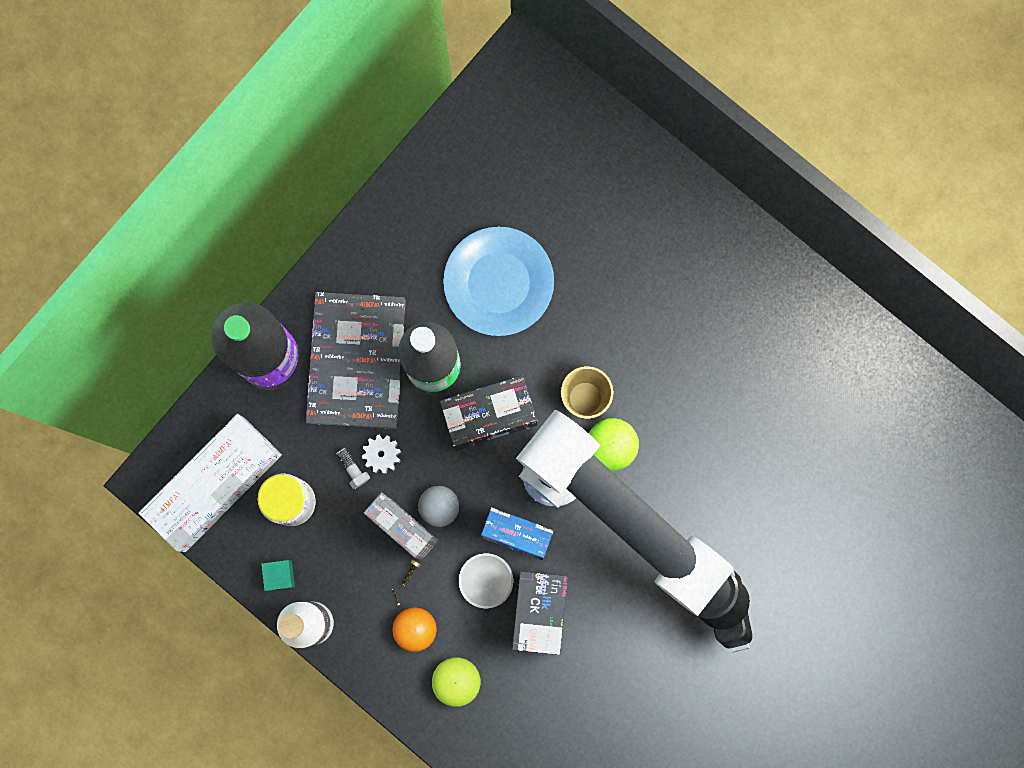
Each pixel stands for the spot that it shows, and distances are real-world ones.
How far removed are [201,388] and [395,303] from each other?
0.978 ft

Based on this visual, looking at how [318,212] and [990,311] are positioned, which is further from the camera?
[318,212]

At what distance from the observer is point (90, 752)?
339.8cm

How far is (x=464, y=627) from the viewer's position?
255.0 cm

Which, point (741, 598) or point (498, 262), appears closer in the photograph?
point (741, 598)

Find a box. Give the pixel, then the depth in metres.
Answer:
(540, 613), 2.400 metres

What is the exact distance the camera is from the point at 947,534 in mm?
2559

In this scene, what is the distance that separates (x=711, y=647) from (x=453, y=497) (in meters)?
0.412

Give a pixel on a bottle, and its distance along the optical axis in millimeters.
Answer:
[430,358], 2357 millimeters

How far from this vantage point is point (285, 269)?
3438 mm

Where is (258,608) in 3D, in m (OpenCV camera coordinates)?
(-0.351, 0.311, 2.555)

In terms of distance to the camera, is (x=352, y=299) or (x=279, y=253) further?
(x=279, y=253)

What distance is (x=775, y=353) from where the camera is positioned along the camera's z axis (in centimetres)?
259.0

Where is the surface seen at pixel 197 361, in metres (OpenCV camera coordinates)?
(-0.574, -0.041, 3.365)

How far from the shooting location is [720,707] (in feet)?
8.316

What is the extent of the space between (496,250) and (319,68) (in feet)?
1.315

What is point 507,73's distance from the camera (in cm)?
263.8

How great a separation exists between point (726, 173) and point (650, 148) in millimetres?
116

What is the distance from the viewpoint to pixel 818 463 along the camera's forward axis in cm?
257.2
